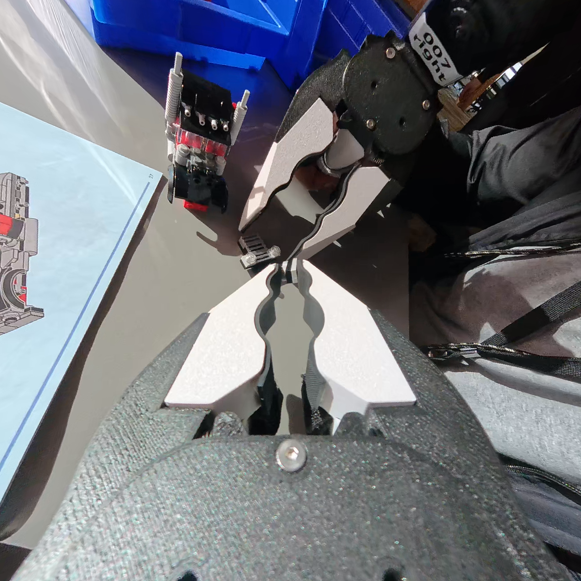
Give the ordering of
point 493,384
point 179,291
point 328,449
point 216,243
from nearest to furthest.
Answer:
1. point 328,449
2. point 179,291
3. point 216,243
4. point 493,384

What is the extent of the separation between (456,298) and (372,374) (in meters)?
0.27

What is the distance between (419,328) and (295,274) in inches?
8.80

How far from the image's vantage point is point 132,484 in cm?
4.6

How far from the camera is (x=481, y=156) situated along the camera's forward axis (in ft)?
1.01

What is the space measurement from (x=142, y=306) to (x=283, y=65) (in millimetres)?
367

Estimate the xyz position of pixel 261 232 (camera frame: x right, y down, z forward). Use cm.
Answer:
(-2.5, -4.9, 20.6)

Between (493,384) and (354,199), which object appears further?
(493,384)

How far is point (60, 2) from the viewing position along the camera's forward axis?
19.9 cm

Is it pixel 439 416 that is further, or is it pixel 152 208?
pixel 152 208

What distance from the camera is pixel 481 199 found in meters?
0.31

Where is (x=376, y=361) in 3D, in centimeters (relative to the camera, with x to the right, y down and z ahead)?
(2.7, 2.2, 7.5)

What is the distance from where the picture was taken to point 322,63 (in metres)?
0.31

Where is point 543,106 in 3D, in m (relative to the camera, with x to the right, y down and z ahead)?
(0.550, -0.400, 0.530)

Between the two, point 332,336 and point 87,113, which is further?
point 87,113

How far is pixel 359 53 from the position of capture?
15.6cm

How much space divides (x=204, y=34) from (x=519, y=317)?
1.273ft

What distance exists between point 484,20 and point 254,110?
0.763 ft

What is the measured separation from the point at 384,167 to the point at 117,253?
0.19 m

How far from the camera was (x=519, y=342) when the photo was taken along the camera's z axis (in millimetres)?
216

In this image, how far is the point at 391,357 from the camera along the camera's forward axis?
0.250 feet

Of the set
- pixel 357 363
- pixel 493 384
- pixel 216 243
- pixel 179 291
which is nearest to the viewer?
pixel 357 363

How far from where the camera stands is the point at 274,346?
170 mm
